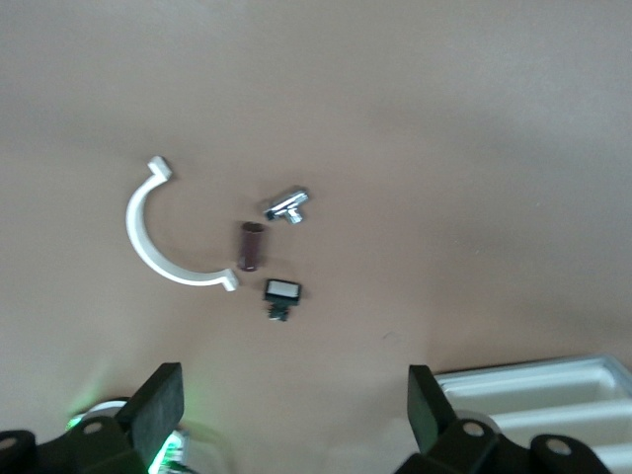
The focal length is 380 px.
Q: Estimate the camera's range to the white curved plastic clip at pixel (137,232). Use centimeters. Digits only.
A: 50.2
Q: Estimate the camera's range to the small chrome metal fitting at pixel (287,206). Use centimeters. Digits only.
A: 47.9
Q: Estimate the camera's range to the spot at pixel (260,259). Use centimeters. Digits only.
A: 53.4
Q: Estimate the camera's range to the short brown cylinder at pixel (249,246). Use centimeters. Digits only.
A: 49.5
Q: Estimate the camera's range to the spot at pixel (454,103). Use centimeters. Digits only.
A: 44.0
Q: Estimate the camera's range to the spot at pixel (417,326). Use centimeters. Digits only.
A: 58.3
Q: How far back from the lens is the spot at pixel (477,325)? Use centimeters. Digits only.
A: 58.0
